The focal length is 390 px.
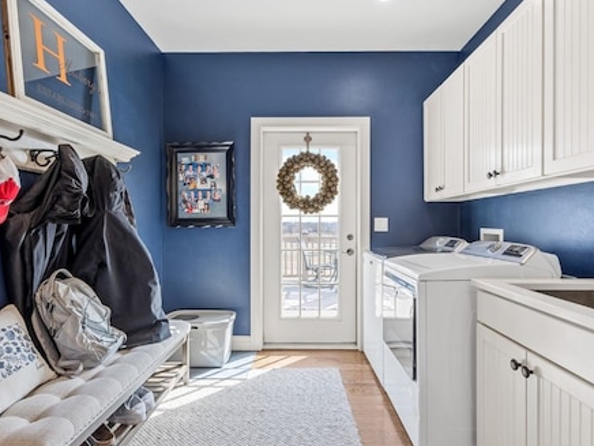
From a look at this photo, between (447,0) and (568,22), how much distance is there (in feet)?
4.32

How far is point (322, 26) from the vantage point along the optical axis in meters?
2.98

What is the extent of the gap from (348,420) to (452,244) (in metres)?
1.50

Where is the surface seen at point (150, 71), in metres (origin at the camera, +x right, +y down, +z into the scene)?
(-1.21, -1.25, 3.22)

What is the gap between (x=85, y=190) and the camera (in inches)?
68.0

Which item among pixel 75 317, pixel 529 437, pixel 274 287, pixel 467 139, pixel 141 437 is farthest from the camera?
pixel 274 287

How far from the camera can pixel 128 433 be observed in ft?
5.79

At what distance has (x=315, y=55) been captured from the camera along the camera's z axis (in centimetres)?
343

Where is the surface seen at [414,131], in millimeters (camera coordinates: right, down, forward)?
(1046, -808, 3439)

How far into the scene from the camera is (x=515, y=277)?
182 centimetres

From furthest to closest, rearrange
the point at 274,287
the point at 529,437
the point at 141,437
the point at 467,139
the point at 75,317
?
the point at 274,287 > the point at 467,139 > the point at 141,437 > the point at 75,317 > the point at 529,437

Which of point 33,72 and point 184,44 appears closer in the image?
point 33,72

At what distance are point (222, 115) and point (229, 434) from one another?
8.30 feet

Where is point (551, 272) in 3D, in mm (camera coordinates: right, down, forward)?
(1214, 235, 1840)

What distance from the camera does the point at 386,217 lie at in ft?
11.3

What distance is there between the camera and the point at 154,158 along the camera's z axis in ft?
10.9

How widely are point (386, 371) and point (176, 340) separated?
133cm

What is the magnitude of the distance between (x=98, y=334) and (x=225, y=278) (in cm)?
179

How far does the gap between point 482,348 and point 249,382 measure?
1666mm

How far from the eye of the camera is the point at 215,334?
3.06 metres

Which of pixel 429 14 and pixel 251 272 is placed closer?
pixel 429 14

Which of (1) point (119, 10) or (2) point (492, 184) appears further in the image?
(1) point (119, 10)

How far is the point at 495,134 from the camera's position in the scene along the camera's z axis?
2.16m
